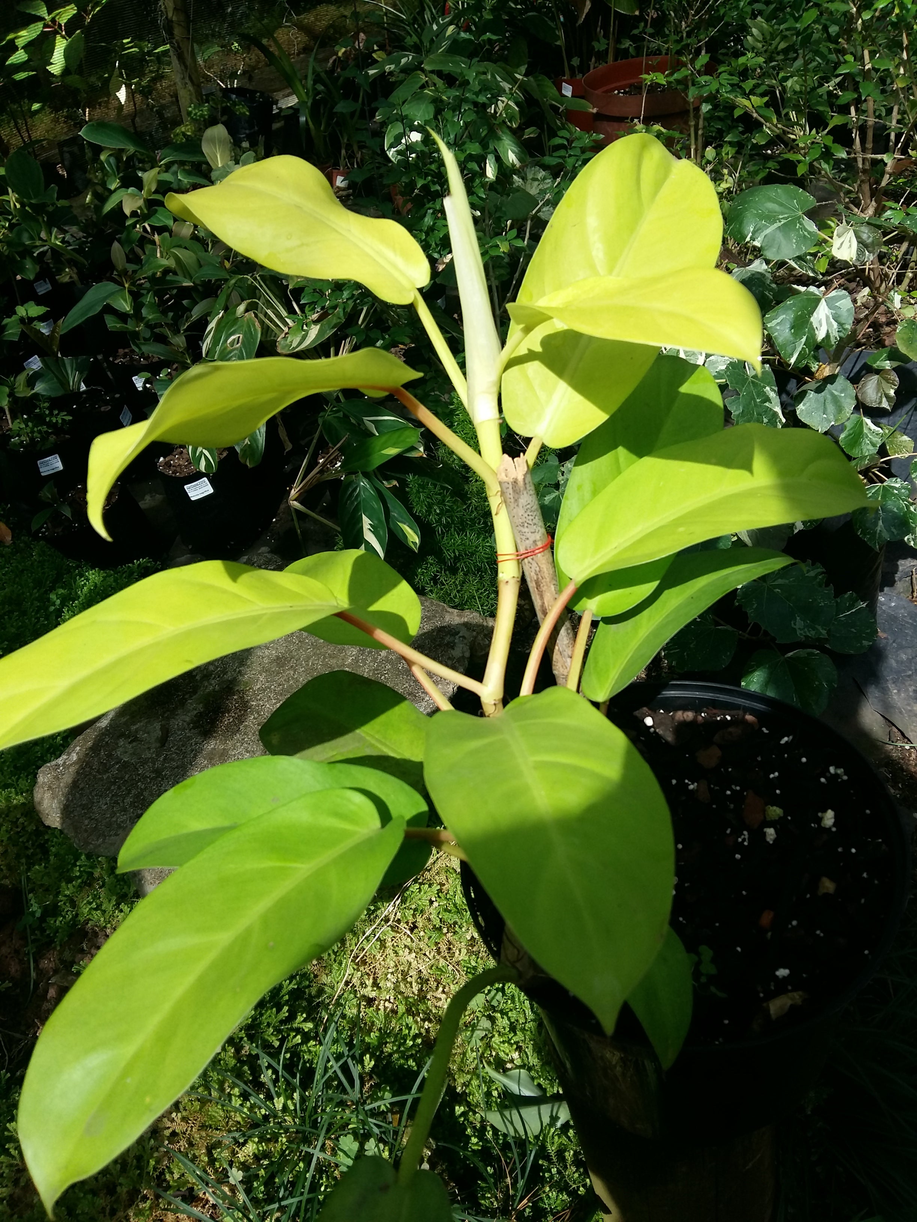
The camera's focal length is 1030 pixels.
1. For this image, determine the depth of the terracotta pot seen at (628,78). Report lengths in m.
The depth is 2.03 m.
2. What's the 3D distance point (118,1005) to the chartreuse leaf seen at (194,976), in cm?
Looks like 4 cm.
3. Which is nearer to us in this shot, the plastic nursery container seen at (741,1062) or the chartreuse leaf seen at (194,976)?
That would be the chartreuse leaf.
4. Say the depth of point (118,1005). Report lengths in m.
About 0.51 m from the camera.
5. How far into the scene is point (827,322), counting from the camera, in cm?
106 cm from the camera.
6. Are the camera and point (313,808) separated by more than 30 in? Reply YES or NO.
NO.
